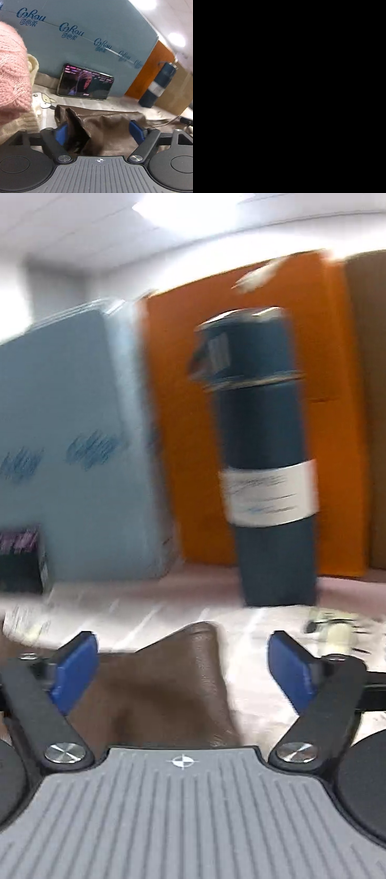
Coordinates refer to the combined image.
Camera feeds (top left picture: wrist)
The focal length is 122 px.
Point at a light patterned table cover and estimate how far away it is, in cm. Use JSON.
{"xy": [125, 102], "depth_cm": 43.0}
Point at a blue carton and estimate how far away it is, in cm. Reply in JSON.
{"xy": [75, 29], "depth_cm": 21.0}
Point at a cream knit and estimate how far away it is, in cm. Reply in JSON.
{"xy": [7, 127], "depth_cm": 8.6}
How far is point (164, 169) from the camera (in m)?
0.047
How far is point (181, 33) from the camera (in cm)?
296.8
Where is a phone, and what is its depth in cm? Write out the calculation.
Position in the image: (85, 83)
Edge pixels: (81, 98), (90, 69)
Size in the image = √((90 - 81)² + (98 - 69)²) = 30 px
Real size ≈ 7.4 cm
Distance = focal length · real size / size in the image = 122 · 7.4 / 30 = 30.1 cm
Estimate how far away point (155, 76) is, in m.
0.496
